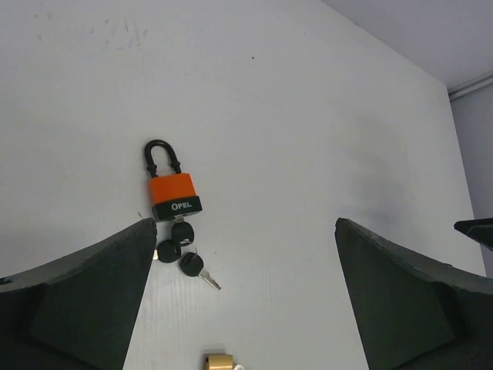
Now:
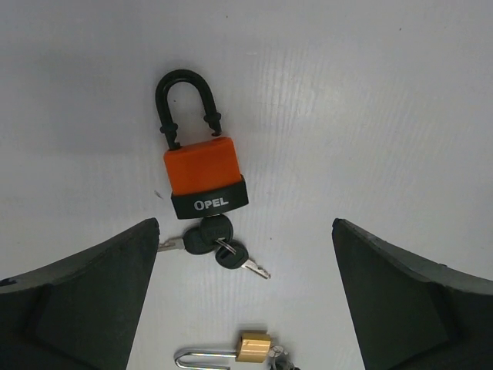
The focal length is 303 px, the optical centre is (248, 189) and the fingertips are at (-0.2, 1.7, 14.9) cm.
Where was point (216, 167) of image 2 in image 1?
[182, 185]
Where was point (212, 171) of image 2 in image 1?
[180, 187]
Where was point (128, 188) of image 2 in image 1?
[118, 209]
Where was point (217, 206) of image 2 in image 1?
[185, 207]
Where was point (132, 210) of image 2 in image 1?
[120, 227]
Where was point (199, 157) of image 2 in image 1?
[172, 179]
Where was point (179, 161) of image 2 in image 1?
[160, 181]
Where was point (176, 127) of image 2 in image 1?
[156, 167]
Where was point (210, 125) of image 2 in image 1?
[174, 168]
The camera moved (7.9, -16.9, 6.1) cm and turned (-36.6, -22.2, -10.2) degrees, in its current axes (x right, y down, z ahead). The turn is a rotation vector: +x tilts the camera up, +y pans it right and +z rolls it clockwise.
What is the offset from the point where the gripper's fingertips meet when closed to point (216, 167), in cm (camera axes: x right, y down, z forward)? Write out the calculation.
Match in image 1: (182, 185)
Lens distortion: small
Corrected for the turn = (182, 185) rotated by (36.6, 22.2, 10.2) degrees = (327, -47)
Parallax in y = -47 - 167 = -214 px
Pixels from centre = -47 - 189 = -236 px
Depth = (focal length * move down - pixels from centre * move ahead) / parallax = (303 * (-16.9) - (-236) * 6.1) / (-214) = (-5120.7 - (-1439.6)) / (-214) = -3681.1 / (-214) = 17.2 cm
Right of the camera = (x - centre x) * depth / focal length = (216 - 248) * 17.2 / 303 = -1.8 cm
Down from the camera = (y - centre y) * depth / focal length = (167 - 189) * 17.2 / 303 = -1.2 cm
From the fingertips = (right, down, depth) - fingertips = (-1.8, -1.2, 17.2) - (-0.2, 1.7, 14.9) = (-1.6, -2.9, 2.3) cm
Between the fingers? no
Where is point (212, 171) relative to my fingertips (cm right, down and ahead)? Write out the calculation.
Match in image 1: (180, 187)
Lens distortion: small
Corrected for the turn = (180, 187) rotated by (36.6, 22.2, 10.2) degrees = (324, -44)
Parallax in y = -44 - 171 = -215 px
Pixels from centre = -44 - 189 = -233 px
Depth = (focal length * move down - pixels from centre * move ahead) / parallax = (303 * (-16.9) - (-233) * 6.1) / (-215) = (-5120.7 - (-1421.3)) / (-215) = -3699.4 / (-215) = 17.2 cm
Right of the camera = (x - centre x) * depth / focal length = (212 - 248) * 17.2 / 303 = -2.0 cm
Down from the camera = (y - centre y) * depth / focal length = (171 - 189) * 17.2 / 303 = -1.0 cm
From the fingertips = (right, down, depth) - fingertips = (-2.0, -1.0, 17.2) - (-0.2, 1.7, 14.9) = (-1.8, -2.7, 2.3) cm
Between the fingers? no
